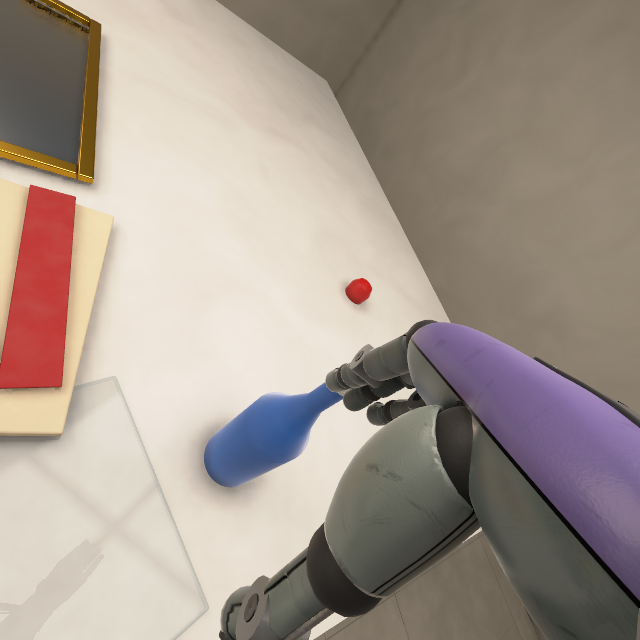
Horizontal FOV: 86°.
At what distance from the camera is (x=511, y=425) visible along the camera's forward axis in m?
0.065

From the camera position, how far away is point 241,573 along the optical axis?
53.9cm

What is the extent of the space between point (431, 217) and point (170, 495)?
2.603 m

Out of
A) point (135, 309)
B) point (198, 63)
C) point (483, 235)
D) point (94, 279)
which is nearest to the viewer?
point (94, 279)

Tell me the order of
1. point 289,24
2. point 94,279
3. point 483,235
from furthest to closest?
point 289,24 > point 483,235 > point 94,279

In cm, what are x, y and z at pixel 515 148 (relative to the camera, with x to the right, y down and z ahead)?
(126.4, -110.9, 221.1)

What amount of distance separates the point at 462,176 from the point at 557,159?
59.5 cm

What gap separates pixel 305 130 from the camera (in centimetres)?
168.3

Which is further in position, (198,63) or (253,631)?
(198,63)

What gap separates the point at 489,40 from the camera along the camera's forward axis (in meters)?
2.420

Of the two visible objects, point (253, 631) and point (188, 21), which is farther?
point (188, 21)

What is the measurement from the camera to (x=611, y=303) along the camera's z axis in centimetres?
176.8

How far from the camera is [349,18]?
3.128 meters

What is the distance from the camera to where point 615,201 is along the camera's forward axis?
1796 millimetres

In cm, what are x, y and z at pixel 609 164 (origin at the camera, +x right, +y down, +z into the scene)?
(154.9, -83.2, 183.0)

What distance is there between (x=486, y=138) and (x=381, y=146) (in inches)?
39.80

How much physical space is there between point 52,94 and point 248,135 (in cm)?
63.2

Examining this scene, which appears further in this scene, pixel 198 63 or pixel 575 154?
pixel 575 154

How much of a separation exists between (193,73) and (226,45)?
0.515 meters

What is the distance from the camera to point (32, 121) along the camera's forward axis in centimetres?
74.4

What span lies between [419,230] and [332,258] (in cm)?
175.6

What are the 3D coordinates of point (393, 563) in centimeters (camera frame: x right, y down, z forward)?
(1.7, 5.5, 7.7)

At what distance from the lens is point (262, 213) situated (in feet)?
3.577
